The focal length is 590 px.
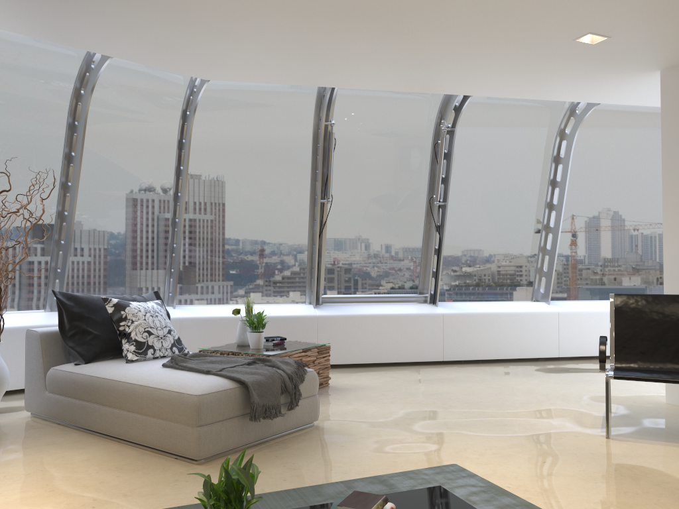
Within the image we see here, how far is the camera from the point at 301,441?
3.95m

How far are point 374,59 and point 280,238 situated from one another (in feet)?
9.13

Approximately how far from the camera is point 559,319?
7.42 m

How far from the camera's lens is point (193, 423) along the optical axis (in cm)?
346

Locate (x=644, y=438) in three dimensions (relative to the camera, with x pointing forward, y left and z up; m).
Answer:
(4.01, -2.08, -1.25)

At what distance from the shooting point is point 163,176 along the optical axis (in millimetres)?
6538

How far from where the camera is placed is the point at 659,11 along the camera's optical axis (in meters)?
3.99

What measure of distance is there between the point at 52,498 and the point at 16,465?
2.24ft

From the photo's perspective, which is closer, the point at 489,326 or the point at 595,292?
the point at 489,326

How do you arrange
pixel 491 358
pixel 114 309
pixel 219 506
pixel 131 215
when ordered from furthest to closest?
pixel 491 358
pixel 131 215
pixel 114 309
pixel 219 506

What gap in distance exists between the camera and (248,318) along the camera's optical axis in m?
5.49

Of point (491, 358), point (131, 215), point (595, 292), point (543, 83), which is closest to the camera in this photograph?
point (543, 83)

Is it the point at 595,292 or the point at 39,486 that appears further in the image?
the point at 595,292

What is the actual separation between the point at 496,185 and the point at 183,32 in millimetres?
4457

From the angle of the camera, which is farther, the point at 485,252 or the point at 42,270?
the point at 485,252

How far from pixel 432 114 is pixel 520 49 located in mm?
2278

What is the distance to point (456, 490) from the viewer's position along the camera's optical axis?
119 inches

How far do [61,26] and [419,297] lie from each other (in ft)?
16.1

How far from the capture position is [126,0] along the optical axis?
383 centimetres

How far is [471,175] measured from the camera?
24.0 ft

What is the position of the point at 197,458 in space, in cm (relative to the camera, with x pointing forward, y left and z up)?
(345, 83, -120)

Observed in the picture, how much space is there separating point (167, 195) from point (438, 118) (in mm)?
3260

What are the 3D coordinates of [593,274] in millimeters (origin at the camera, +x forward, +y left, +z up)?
(7995, -3448, -275)
